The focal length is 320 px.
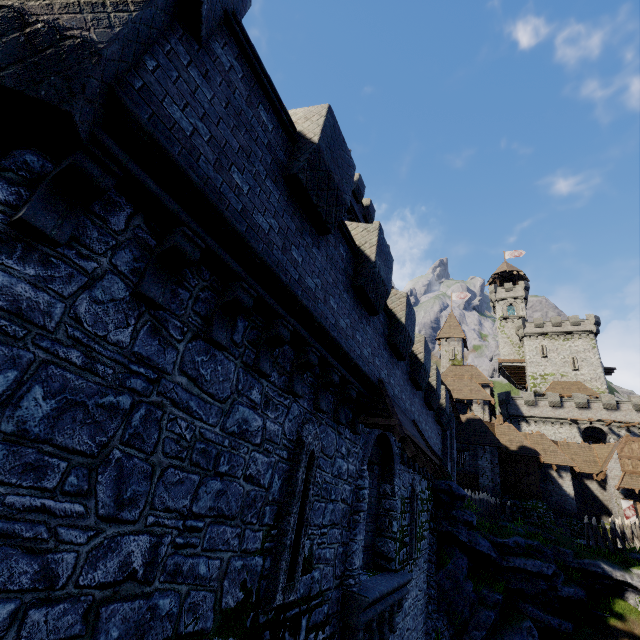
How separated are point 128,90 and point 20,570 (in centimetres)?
393

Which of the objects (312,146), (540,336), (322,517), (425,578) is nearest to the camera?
(312,146)

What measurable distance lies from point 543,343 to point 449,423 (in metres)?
48.2

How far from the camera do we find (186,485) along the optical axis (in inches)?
141

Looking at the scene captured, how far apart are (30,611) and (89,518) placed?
61 cm

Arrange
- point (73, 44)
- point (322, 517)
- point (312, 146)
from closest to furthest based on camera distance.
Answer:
point (73, 44) < point (312, 146) < point (322, 517)

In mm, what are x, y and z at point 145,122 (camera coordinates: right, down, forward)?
(-1594, -1805, 2924)

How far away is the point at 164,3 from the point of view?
3.09 m

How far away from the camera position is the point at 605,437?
42.8m

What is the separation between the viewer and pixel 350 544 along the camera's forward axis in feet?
23.7

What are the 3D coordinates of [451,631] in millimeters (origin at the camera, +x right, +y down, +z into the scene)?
(6048, 14328, 14719)

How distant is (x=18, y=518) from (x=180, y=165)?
3.24 m

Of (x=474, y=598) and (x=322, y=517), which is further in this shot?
(x=474, y=598)

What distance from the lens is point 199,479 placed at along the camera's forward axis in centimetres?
374

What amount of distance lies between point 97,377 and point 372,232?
6.55 metres

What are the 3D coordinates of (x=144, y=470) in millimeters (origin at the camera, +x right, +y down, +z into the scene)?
(-1737, 1490, 3168)

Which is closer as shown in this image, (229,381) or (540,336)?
(229,381)

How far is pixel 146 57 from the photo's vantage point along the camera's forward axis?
305cm

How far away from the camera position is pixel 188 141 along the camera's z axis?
343 cm

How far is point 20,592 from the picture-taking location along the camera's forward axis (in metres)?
2.30

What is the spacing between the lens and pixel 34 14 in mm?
2387

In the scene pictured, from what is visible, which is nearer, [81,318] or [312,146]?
[81,318]

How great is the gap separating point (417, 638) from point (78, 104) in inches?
685
